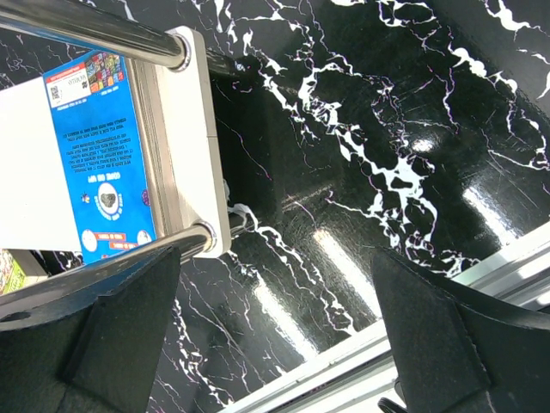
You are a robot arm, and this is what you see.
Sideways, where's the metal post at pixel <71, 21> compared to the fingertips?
4.6 inches left
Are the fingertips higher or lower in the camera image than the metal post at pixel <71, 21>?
lower
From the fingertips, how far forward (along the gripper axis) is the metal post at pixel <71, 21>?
approx. 5.0 inches
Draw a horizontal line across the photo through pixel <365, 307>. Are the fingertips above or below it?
above
